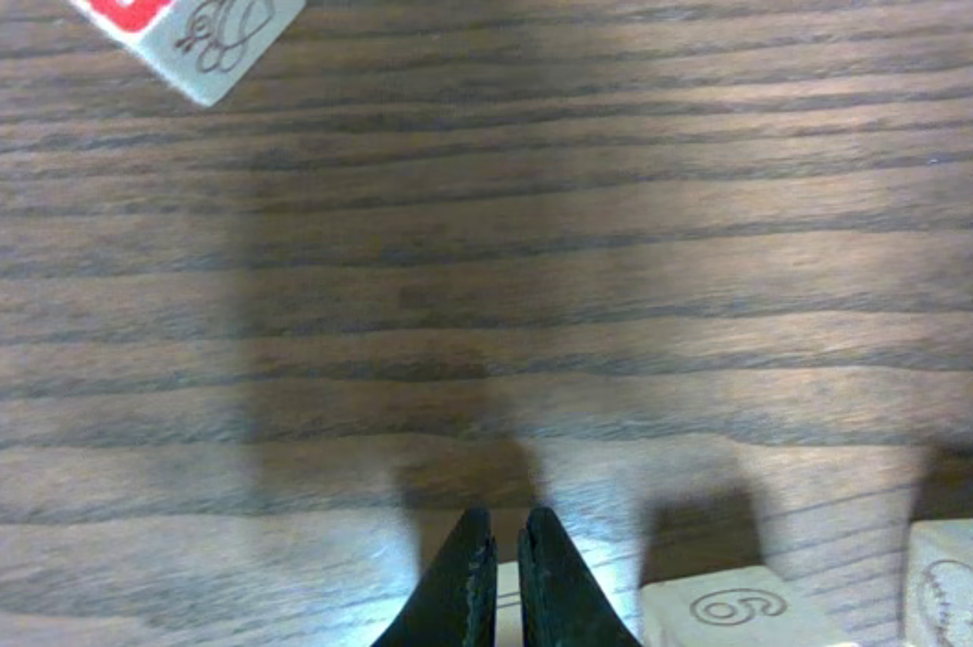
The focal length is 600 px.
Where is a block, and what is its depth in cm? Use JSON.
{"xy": [725, 616], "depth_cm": 11.2}
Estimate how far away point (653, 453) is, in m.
0.125
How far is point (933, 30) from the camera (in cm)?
12.8
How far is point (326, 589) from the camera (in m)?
0.118
